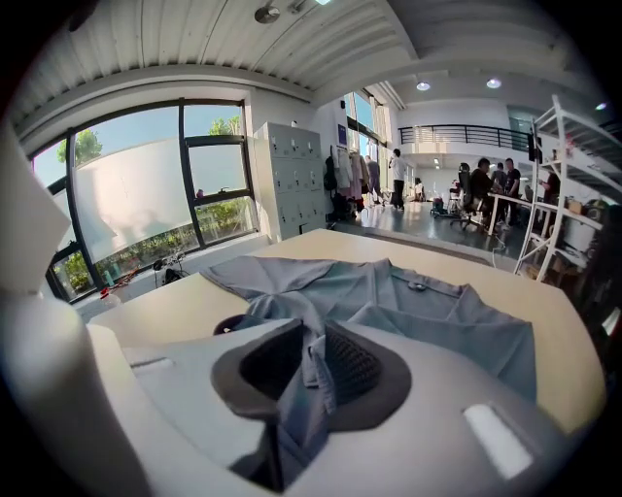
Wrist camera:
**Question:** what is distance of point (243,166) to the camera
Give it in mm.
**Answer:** 1961 mm.

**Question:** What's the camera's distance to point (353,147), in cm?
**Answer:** 361.2 cm.

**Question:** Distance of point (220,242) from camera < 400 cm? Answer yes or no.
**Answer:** Yes.

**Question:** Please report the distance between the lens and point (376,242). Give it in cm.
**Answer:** 50.7 cm.

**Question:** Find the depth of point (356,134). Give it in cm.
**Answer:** 359.7 cm.

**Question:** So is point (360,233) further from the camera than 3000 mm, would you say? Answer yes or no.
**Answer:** No.

